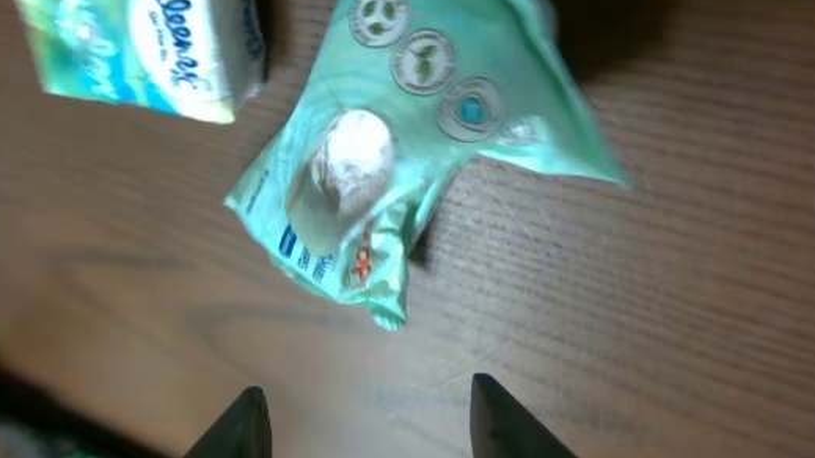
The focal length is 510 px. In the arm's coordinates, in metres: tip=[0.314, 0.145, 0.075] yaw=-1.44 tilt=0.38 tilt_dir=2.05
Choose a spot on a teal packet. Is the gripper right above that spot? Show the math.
Teal packet: at (143, 27)
Where the gripper would land: (456, 208)
Offset right in the image ~ -0.083 m
Offset up in the image ~ 0.055 m
Image right, in the arm's axes = (cos(yaw), sin(yaw)) = (cos(-1.44), sin(-1.44)) = (0.130, -0.991)
Image up, in the arm's axes = (-sin(yaw), cos(yaw)) = (0.991, 0.130)
Move = offset right * image right + offset up * image up = -0.083 * (0.130, -0.991) + 0.055 * (0.991, 0.130) = (0.044, 0.089) m
Goal = tip + move = (0.314, 0.145) + (0.044, 0.089) = (0.358, 0.234) m
Length of the move = sqrt(0.044**2 + 0.089**2) = 0.099 m
Lined up (within 0.02 m)? 0.099 >= 0.02, so no
